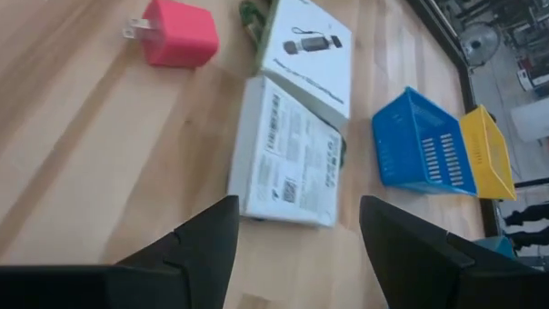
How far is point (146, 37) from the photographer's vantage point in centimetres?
18.9

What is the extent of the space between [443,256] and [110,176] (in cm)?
16.2

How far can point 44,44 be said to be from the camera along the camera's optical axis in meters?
0.16

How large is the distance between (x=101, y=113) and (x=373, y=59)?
379 millimetres

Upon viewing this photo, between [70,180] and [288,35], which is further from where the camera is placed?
[288,35]

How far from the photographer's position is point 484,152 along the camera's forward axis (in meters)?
0.49

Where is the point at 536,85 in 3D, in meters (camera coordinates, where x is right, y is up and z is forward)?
(3.038, 0.794, 3.416)

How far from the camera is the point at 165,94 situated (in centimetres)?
19.9

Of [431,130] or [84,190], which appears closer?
[84,190]

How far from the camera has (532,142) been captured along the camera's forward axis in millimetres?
3349

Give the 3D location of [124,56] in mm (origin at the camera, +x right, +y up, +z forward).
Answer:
(-96, 63, 188)

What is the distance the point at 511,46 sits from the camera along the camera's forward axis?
3651 millimetres

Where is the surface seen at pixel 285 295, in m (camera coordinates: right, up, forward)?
(0.008, -0.104, 0.216)

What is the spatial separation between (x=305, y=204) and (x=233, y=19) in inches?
6.87

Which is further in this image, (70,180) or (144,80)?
(144,80)

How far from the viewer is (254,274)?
8.07 inches

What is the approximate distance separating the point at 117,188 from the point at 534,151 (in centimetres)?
437.1

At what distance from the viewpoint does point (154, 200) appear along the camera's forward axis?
17.5 centimetres

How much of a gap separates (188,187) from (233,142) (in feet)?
0.17

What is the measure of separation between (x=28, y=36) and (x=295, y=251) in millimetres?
219

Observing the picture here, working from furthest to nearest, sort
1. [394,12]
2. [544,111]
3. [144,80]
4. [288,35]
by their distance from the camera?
[544,111]
[394,12]
[288,35]
[144,80]

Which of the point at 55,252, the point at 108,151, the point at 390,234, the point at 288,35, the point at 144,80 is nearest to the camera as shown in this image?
the point at 390,234

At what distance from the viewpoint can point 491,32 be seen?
392.7 cm
